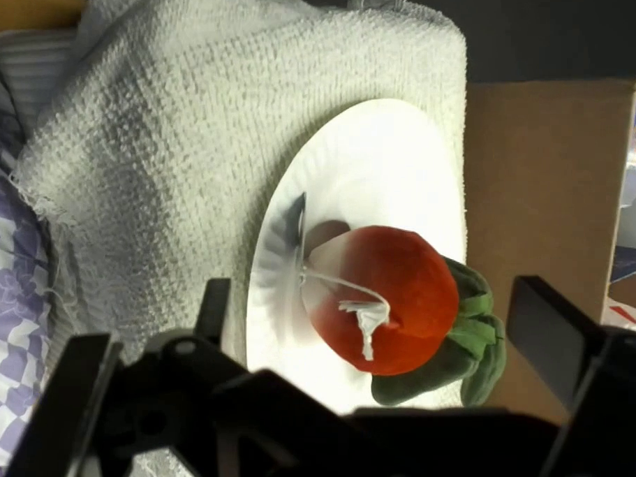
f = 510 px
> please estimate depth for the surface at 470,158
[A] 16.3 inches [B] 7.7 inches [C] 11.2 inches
A
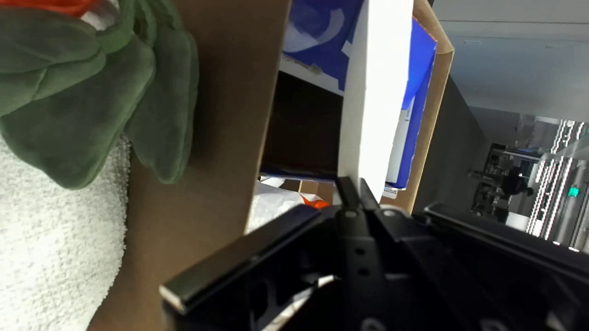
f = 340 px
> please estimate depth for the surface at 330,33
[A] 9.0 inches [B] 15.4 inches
A
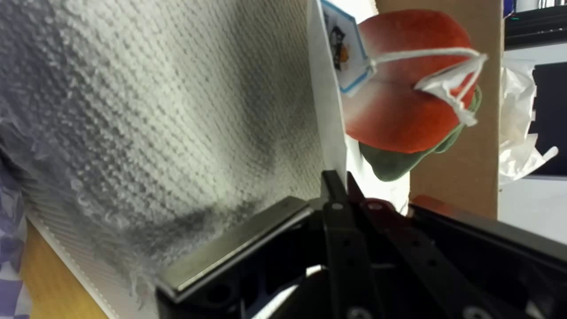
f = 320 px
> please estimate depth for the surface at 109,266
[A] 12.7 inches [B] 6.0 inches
B
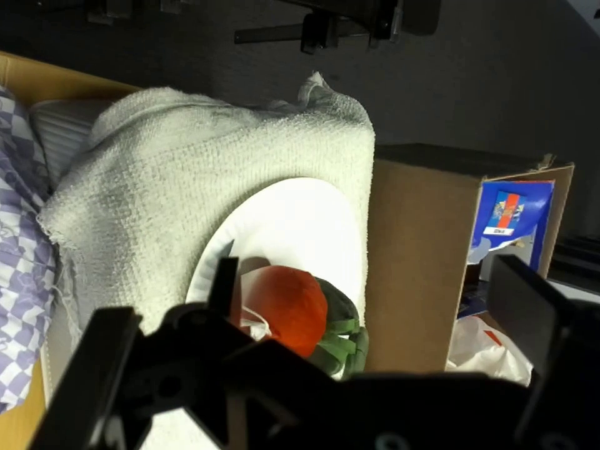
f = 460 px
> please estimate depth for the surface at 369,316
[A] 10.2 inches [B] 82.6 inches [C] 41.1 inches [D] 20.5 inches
D
